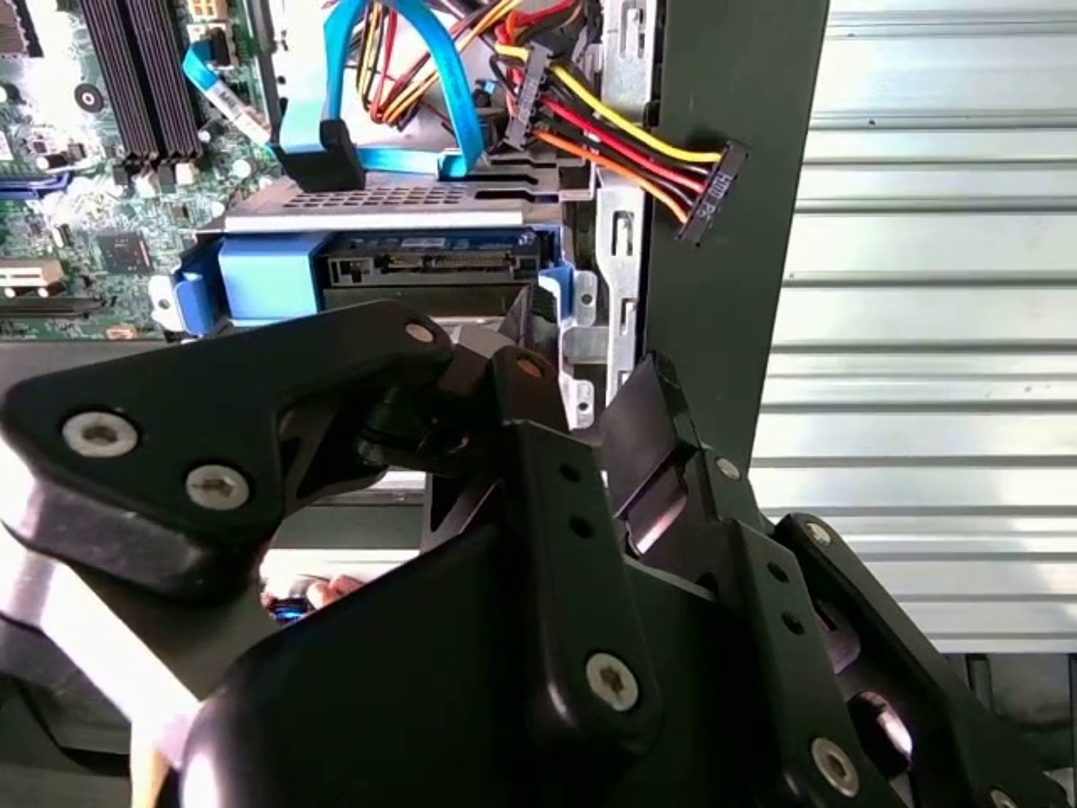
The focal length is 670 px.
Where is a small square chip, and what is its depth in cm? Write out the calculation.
Location: (125, 253)
Edge pixels: (101, 252), (147, 252)
Size in pixels = 147 - 101 = 46 px
True size: about 2.3 cm
Distance from the camera = focal length * true size / size in pixels = 670 * 2.3 / 46 = 33.5 cm
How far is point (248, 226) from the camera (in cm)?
19.4
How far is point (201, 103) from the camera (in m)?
0.295
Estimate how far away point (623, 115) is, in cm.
15.9
